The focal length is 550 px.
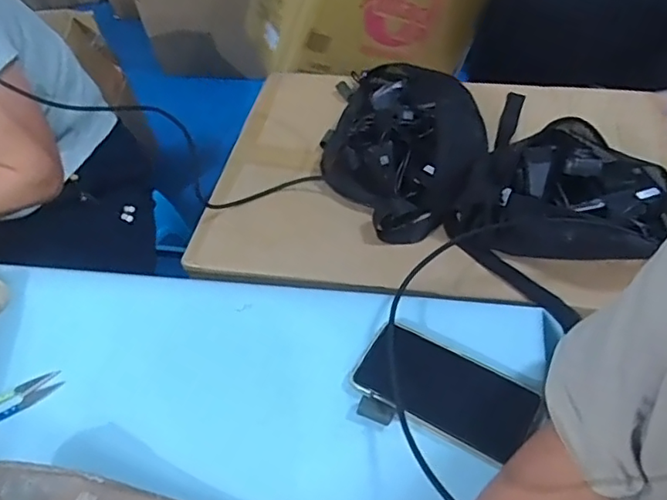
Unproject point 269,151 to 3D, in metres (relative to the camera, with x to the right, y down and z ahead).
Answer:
(-0.093, -0.144, 0.816)

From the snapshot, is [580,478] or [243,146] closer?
[580,478]

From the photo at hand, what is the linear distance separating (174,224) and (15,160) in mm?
520

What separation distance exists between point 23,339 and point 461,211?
1.665ft

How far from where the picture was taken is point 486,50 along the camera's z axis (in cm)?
121.2

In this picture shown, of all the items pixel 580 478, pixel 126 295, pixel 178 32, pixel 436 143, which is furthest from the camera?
pixel 178 32

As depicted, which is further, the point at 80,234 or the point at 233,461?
the point at 80,234

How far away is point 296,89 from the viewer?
878 millimetres

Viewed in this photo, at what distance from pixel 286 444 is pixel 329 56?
812 mm

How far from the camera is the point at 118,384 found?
0.557 m

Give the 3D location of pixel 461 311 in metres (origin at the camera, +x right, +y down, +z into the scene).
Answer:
(0.133, 0.064, 0.568)

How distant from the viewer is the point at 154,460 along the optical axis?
50.5 centimetres

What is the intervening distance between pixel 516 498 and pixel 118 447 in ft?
1.153

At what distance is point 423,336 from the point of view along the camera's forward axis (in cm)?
54.0

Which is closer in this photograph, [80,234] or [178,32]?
[80,234]

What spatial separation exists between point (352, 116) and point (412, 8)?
0.420 meters

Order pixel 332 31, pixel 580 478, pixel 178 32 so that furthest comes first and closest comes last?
pixel 178 32 > pixel 332 31 > pixel 580 478

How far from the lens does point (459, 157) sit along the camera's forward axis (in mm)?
717

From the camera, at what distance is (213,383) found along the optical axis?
0.550 m

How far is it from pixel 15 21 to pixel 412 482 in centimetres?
79.8

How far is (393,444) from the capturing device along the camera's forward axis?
0.485 meters

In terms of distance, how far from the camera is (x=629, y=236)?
560mm

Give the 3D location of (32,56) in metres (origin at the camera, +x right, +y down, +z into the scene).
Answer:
(-0.433, -0.279, 0.818)
